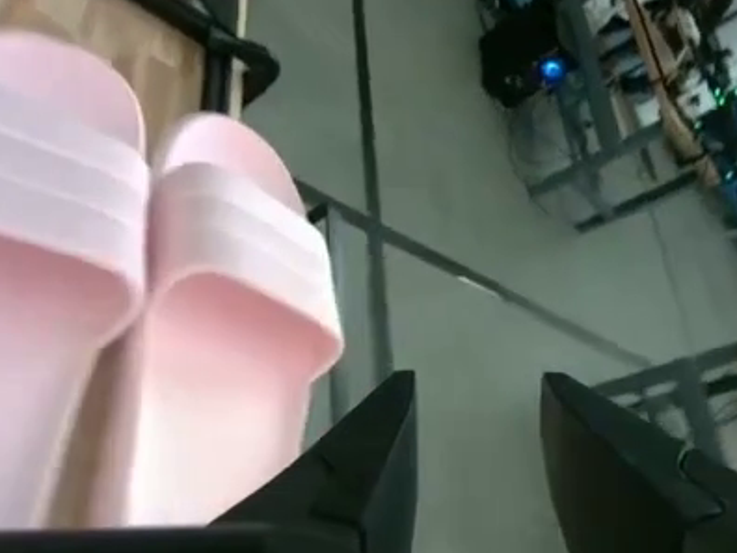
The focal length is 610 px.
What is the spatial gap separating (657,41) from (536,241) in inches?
50.22

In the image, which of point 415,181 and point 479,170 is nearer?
point 415,181

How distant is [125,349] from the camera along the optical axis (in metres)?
0.25

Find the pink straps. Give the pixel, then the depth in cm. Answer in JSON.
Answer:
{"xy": [2, 148], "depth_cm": 20.8}

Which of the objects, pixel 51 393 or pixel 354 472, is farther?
pixel 51 393

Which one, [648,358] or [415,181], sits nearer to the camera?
[415,181]

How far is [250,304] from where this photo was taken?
266 millimetres

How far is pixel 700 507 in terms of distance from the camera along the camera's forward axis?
0.189 ft

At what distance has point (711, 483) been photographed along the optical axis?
63 millimetres

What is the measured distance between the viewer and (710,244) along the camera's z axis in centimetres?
474.1

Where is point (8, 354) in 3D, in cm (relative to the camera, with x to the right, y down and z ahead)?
(-11.9, 2.6, 21.5)

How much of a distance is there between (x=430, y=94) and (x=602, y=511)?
113.33 inches

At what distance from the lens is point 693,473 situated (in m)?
0.07

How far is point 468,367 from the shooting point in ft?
7.25

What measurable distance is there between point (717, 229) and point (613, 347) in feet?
7.08

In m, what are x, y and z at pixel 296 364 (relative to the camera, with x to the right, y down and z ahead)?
(-0.033, 0.041, 0.292)

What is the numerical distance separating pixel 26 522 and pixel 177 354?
79 mm

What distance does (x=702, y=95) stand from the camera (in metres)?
3.10
